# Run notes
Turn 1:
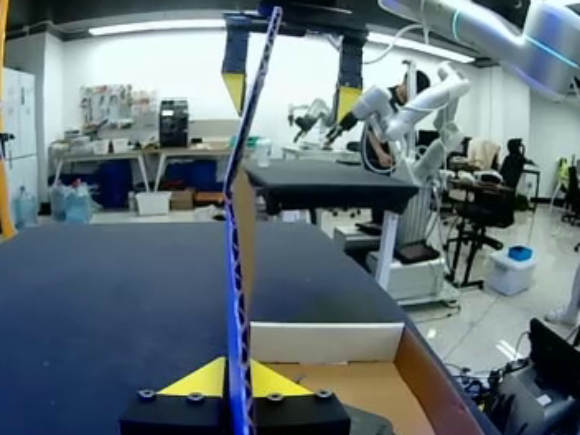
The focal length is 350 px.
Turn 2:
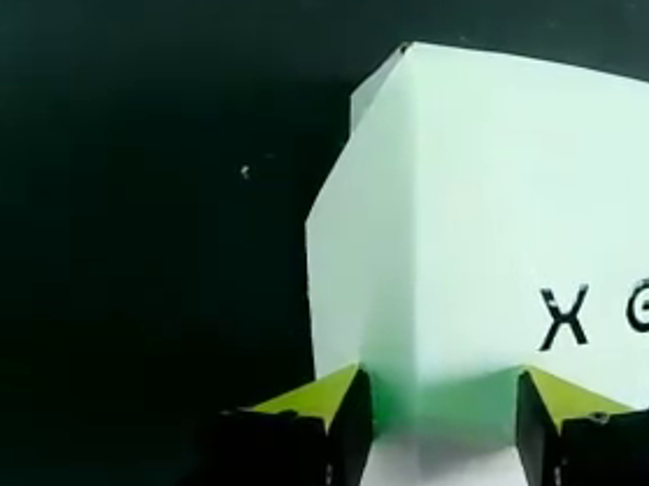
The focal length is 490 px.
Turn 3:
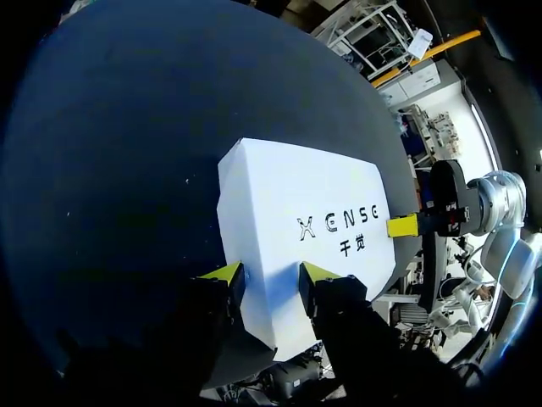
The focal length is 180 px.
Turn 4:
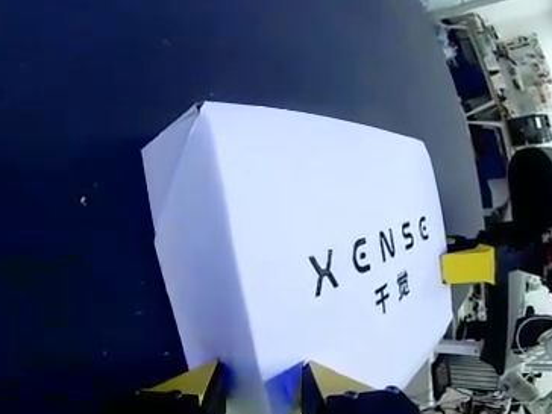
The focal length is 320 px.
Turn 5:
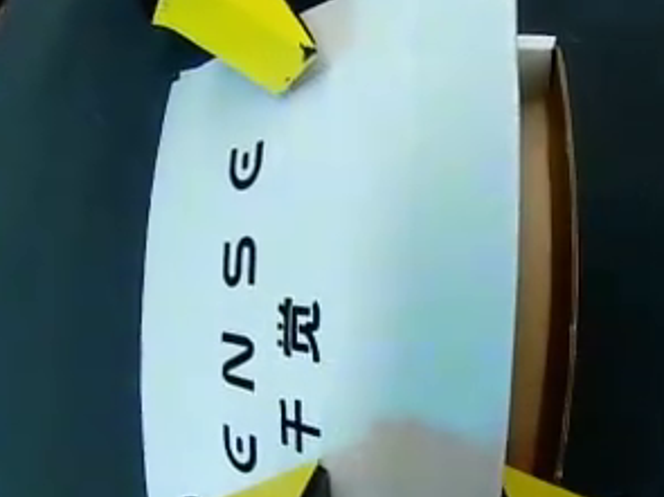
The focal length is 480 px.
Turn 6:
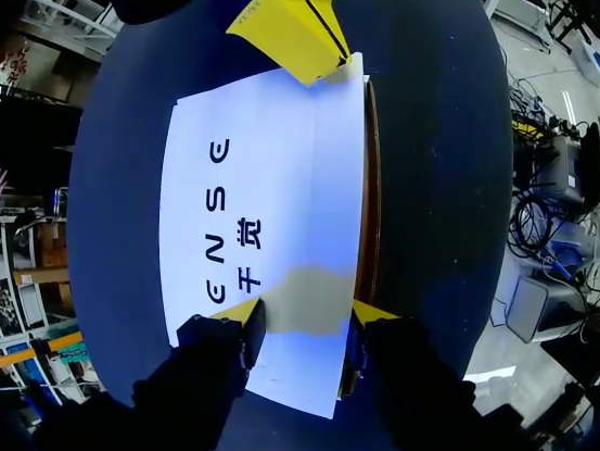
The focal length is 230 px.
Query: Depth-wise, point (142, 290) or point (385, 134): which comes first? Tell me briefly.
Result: Point (385, 134) is closest.
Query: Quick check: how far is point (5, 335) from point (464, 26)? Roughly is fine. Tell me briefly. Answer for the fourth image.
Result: 17 feet
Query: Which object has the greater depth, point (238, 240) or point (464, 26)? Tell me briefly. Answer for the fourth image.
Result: It would be point (464, 26).
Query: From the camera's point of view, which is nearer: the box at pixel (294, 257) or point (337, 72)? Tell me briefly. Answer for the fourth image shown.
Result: That's the box at pixel (294, 257).
